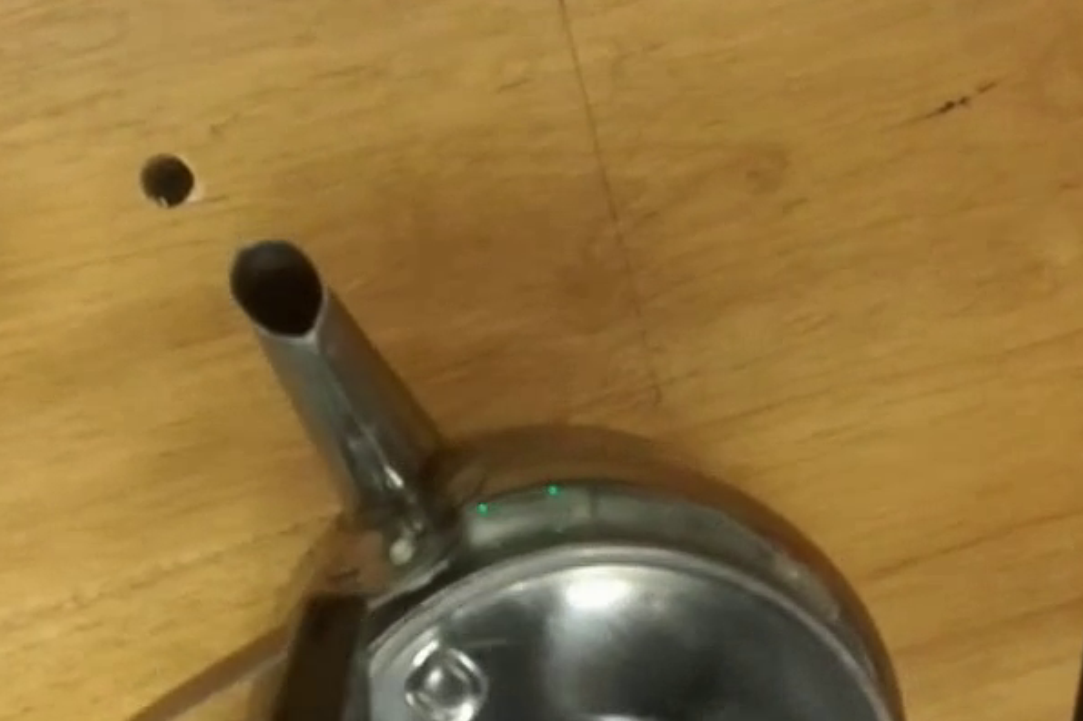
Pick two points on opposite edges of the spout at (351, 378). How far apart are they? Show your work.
Physical span ≈ 1.6 cm
Endpoints: (295, 408), (384, 362)
Span in the image = √((384 − 295)² + (408 − 362)²) = 100 px
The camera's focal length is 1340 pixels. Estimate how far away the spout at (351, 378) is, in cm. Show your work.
Depth = focal length × physical span ÷ span in the image = 1340 × 1.6 ÷ 100 = 21.4 cm
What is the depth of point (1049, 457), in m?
0.278
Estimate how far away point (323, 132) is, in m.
0.251
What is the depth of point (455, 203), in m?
0.255
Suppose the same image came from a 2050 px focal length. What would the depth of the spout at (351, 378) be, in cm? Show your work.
Depth = focal length × physical span ÷ span in the image = 2050 × 1.6 ÷ 100 = 32.8 cm
